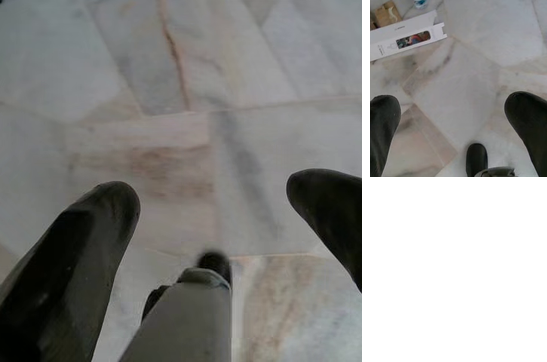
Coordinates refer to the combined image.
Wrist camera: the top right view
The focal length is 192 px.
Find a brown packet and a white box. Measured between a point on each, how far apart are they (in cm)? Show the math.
Brown packet: pixel (388, 13), depth ≈ 74.6 cm
White box: pixel (400, 42), depth ≈ 70.9 cm
Gap across the image ≈ 13.7 cm
Depth gap = 74.6 - 70.9 = 3.7 cm
Distance = sqrt(gap across the image^2 + depth gap^2) = sqrt(13.7^2 + 3.7^2) = 14.2 cm
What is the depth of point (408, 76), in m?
0.712
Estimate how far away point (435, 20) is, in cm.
70.0
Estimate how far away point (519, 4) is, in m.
0.708
